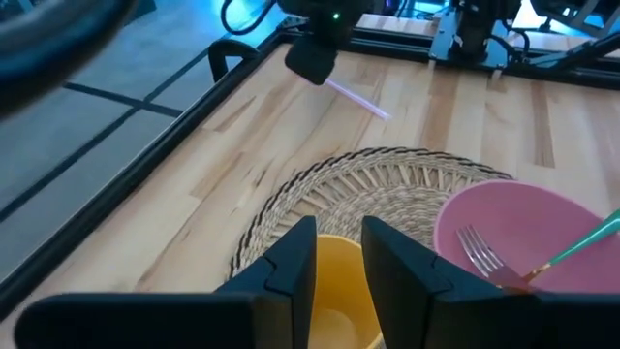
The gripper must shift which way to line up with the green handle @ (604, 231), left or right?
Should be right.

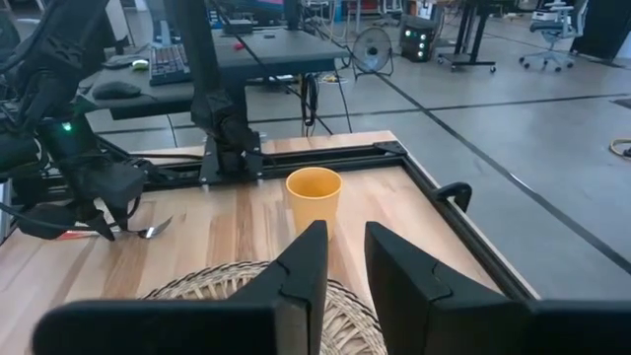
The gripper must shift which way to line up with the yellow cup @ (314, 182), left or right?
Should be left.

